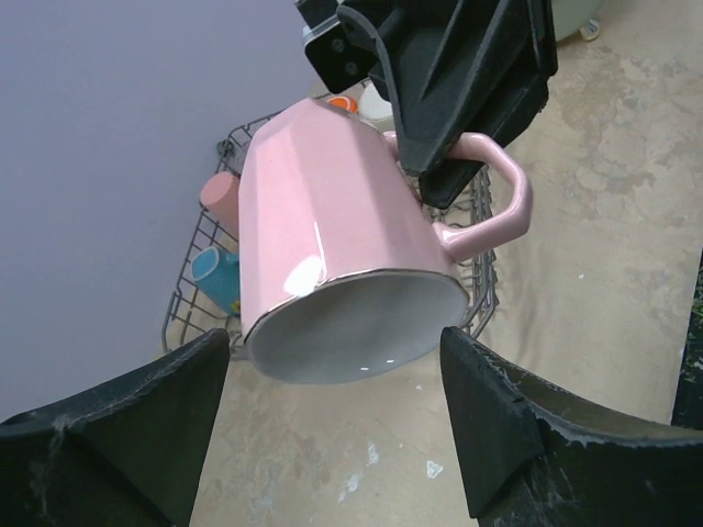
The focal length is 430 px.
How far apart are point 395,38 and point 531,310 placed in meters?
0.349

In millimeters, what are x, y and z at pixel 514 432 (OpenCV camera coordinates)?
(30, 32, 81)

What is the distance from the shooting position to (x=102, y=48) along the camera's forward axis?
60.7 cm

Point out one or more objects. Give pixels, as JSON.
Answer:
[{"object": "handle", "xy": [505, 204]}]

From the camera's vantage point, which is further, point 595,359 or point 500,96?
point 595,359

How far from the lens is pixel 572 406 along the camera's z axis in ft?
0.260

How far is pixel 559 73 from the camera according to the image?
60.6 cm

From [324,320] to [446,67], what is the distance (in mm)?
115

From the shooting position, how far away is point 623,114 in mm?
524

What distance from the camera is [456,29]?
172mm

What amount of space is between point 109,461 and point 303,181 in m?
0.103

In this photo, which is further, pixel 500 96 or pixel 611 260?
pixel 611 260

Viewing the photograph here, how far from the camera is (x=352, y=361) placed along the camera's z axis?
0.174 meters

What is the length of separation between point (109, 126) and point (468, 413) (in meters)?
0.697

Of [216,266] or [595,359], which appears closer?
[595,359]

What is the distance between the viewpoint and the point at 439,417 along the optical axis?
0.449 meters

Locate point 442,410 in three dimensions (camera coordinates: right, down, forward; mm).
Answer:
(90, 151, 452)

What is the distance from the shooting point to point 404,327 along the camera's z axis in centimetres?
16.8
